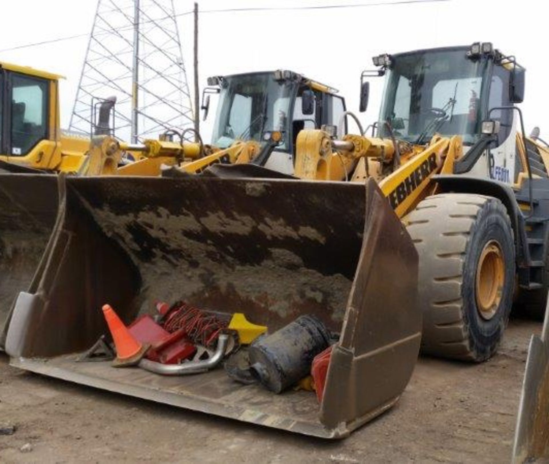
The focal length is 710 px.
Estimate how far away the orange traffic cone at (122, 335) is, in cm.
438.3
